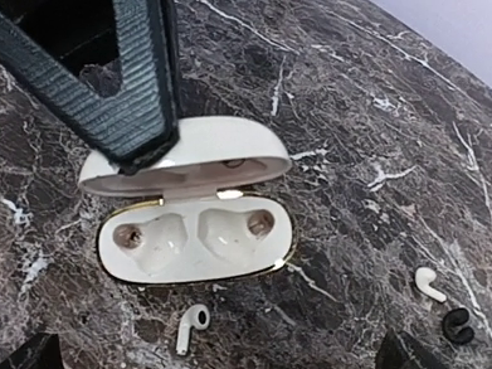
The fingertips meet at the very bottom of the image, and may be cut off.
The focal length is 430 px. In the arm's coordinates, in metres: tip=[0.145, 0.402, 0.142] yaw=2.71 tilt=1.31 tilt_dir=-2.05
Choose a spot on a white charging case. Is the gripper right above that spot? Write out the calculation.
White charging case: pixel (206, 232)
Spot straight below the gripper: below the image
Offset right in the image ≈ -0.005 m
Offset up in the image ≈ 0.031 m
Image right, in the arm's axes = (cos(yaw), sin(yaw)) = (cos(2.71), sin(2.71)) = (-0.908, 0.418)
Image up, in the arm's axes = (-sin(yaw), cos(yaw)) = (-0.418, -0.908)
Move = offset right × image right + offset up × image up = -0.005 × (-0.908, 0.418) + 0.031 × (-0.418, -0.908) = (-0.008, -0.030) m
Goal = tip + move = (0.145, 0.402) + (-0.008, -0.030) = (0.137, 0.372) m
Distance to move = √((-0.008)² + (-0.030)²) = 0.031 m
Lined up (within 0.02 m)? 0.031 ≥ 0.02, so no
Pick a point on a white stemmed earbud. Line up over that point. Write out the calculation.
White stemmed earbud: pixel (198, 316)
Spot straight below the gripper: below the image
Offset right in the image ≈ 0.011 m
Offset up in the image ≈ 0.071 m
Image right, in the arm's axes = (cos(yaw), sin(yaw)) = (cos(2.71), sin(2.71)) = (-0.908, 0.418)
Image up, in the arm's axes = (-sin(yaw), cos(yaw)) = (-0.418, -0.908)
Move = offset right × image right + offset up × image up = 0.011 × (-0.908, 0.418) + 0.071 × (-0.418, -0.908) = (-0.040, -0.060) m
Goal = tip + move = (0.145, 0.402) + (-0.040, -0.060) = (0.105, 0.342) m
Distance to move = √((-0.040)² + (-0.060)²) = 0.072 m
Lined up already (within 0.02 m)? 0.072 ≥ 0.02, so no
